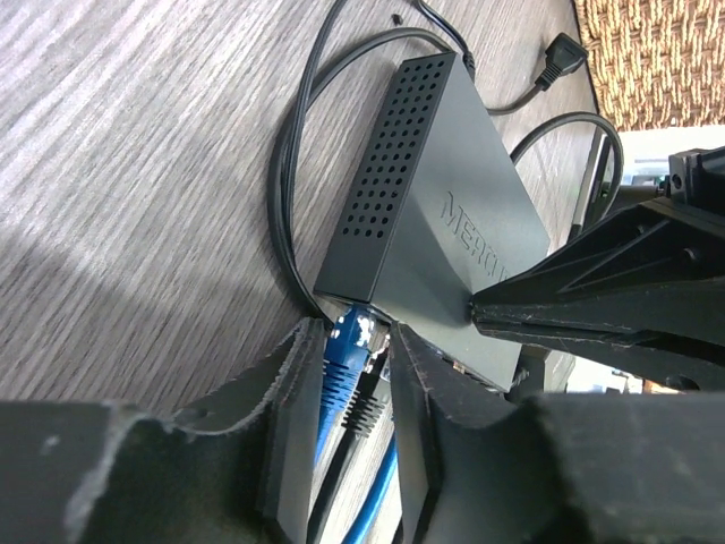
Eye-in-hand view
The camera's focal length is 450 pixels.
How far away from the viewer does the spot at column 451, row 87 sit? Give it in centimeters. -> Roughly 16.2 cm.
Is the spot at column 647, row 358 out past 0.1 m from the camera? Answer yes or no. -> Yes.
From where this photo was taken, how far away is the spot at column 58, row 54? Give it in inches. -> Roughly 3.4 in.
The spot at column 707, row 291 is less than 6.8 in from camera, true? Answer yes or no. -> Yes.
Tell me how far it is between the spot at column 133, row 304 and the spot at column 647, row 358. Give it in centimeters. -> Roughly 15.6 cm.
